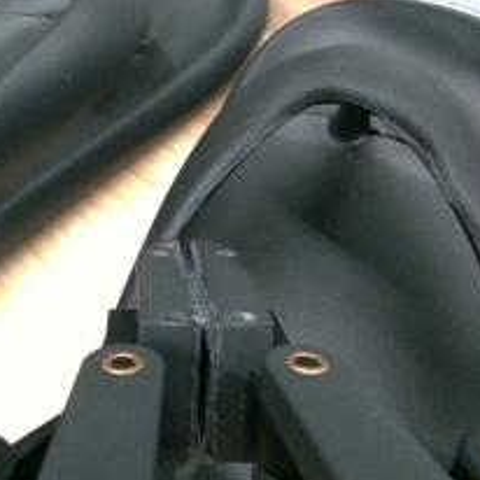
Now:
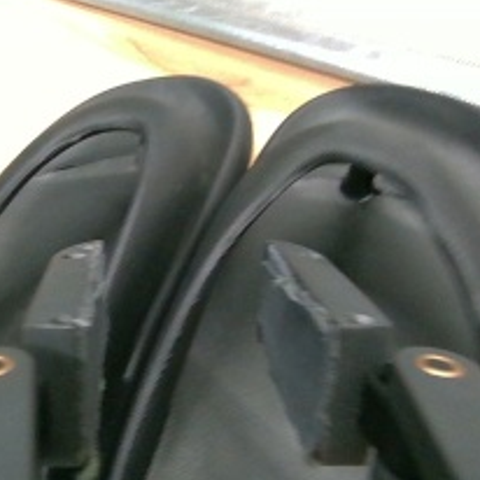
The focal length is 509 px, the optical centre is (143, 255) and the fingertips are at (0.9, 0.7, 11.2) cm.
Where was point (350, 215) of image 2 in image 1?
[340, 160]
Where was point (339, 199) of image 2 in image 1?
[327, 141]
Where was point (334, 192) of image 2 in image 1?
[322, 132]
